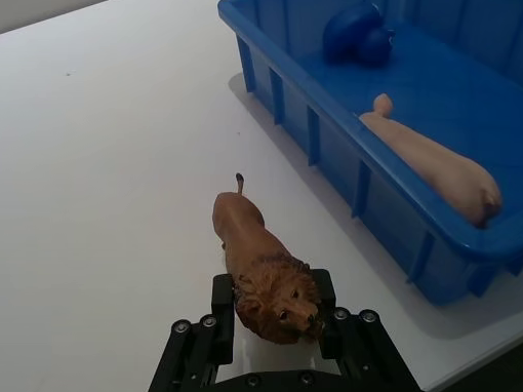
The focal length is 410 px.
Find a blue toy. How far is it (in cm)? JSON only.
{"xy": [357, 33], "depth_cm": 29.6}
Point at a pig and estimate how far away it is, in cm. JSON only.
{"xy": [433, 163], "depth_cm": 17.8}
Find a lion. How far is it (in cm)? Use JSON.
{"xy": [264, 265], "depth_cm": 15.9}
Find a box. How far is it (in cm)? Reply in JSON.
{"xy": [331, 148], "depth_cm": 21.7}
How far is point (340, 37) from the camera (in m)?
0.299
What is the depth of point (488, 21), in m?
0.280
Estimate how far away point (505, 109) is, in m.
0.266
